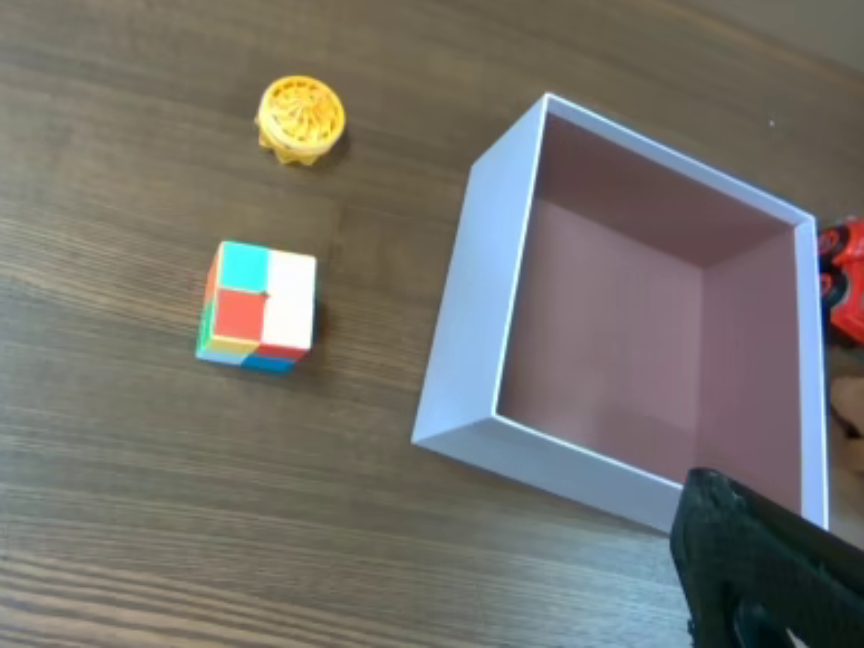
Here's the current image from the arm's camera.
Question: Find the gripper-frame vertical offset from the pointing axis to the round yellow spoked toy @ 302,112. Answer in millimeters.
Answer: 46 millimeters down

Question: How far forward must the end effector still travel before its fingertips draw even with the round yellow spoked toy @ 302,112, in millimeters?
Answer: 354 millimeters

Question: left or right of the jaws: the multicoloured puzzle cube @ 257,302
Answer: left

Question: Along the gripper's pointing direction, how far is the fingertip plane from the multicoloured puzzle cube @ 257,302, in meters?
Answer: 0.234 meters

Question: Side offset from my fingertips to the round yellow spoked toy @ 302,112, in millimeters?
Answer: 17 millimeters to the left

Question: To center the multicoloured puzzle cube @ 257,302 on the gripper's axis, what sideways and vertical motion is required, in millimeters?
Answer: 35 millimeters to the left and 107 millimeters down

